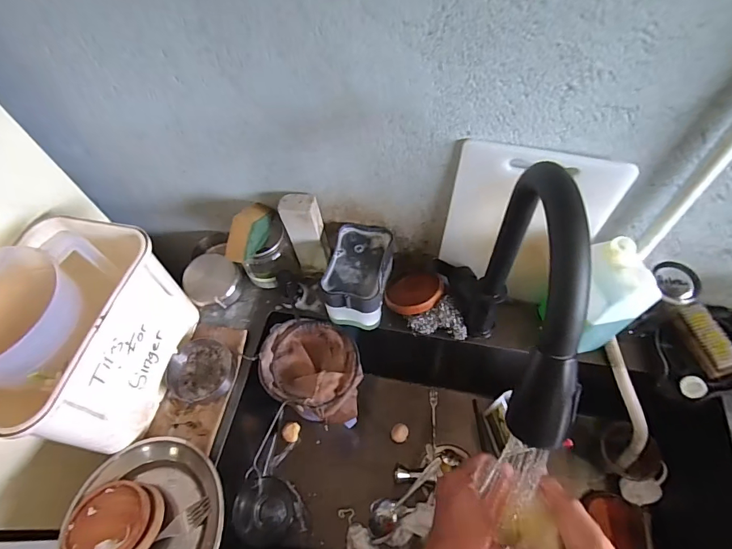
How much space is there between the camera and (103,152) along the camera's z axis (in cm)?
65.9

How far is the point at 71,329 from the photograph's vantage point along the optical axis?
51.0cm

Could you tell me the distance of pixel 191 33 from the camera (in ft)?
1.462

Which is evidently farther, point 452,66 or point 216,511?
point 216,511

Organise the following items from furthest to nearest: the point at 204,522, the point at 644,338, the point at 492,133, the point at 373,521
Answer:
the point at 373,521 > the point at 644,338 > the point at 204,522 > the point at 492,133

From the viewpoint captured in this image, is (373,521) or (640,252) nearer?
(640,252)

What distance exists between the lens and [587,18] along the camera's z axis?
36.4cm

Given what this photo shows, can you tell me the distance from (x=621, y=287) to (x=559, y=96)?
23.8cm

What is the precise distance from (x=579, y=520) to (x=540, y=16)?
49.2cm

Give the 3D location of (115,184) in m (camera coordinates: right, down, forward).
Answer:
(-0.441, -0.159, 0.720)

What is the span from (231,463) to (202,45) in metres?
0.673

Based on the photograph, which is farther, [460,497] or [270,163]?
[270,163]

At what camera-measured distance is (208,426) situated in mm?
614

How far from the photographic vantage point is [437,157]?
528mm

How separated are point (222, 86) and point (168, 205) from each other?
1.080ft

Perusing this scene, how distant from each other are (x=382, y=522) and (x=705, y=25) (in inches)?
30.97

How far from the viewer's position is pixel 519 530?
1.556ft

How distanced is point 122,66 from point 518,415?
589mm

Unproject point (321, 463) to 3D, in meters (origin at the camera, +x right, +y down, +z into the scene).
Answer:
(-0.086, 0.358, 0.783)

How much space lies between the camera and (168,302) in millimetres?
607

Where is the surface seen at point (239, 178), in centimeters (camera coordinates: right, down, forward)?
(-19.7, -14.8, 63.8)

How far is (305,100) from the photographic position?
19.43 inches

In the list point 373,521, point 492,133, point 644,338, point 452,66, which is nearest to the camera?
point 452,66
